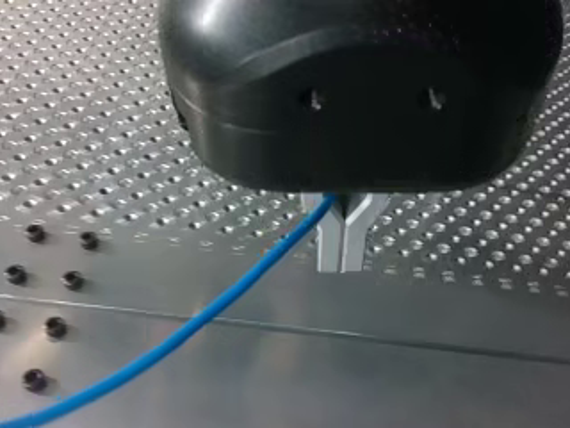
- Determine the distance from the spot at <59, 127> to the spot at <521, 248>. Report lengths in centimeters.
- 34.0 centimeters
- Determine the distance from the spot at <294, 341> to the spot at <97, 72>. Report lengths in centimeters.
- 28.4 centimeters
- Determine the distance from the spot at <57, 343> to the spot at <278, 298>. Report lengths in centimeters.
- 12.0 centimeters
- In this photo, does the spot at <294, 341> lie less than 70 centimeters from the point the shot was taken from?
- yes
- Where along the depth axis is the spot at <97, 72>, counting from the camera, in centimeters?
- 44.7 centimeters
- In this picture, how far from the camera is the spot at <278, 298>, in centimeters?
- 31.9 centimeters
